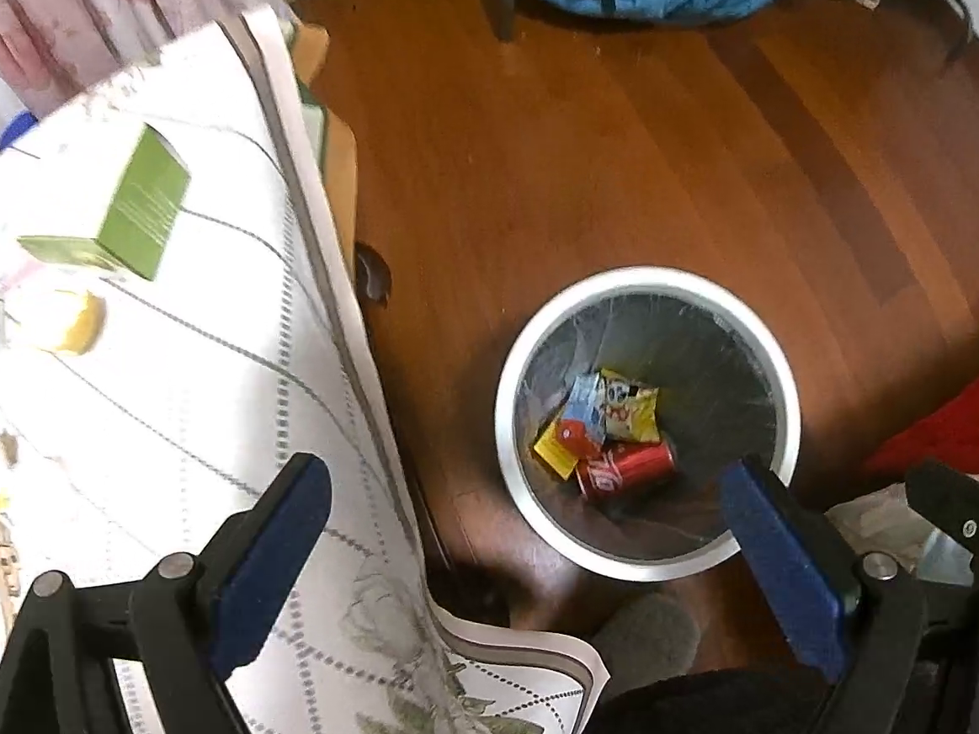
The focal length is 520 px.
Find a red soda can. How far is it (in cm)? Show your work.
Location: (625, 467)
Opposite edges: (579, 483), (669, 448)
Apparent size = sqrt((669 - 579)**2 + (483 - 448)**2) = 97 px
True size ~ 10.9 cm
Depth = focal length * true size / apparent size = 520 * 10.9 / 97 = 58.4 cm
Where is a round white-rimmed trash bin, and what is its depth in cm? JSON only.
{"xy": [671, 330], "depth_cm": 47.8}
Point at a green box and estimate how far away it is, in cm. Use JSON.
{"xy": [119, 182], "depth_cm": 19.1}
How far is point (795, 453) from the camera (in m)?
0.37
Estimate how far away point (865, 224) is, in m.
0.77
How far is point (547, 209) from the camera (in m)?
0.76
